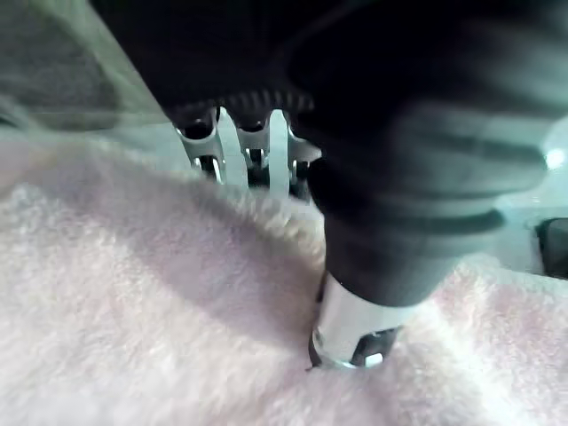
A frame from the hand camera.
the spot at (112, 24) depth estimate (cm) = 6.2
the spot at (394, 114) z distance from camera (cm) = 5.3
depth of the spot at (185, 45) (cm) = 6.4
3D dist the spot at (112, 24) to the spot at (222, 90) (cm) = 2.7
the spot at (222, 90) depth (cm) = 7.5
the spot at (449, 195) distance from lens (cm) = 6.0
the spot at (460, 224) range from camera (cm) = 6.3
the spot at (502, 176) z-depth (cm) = 5.6
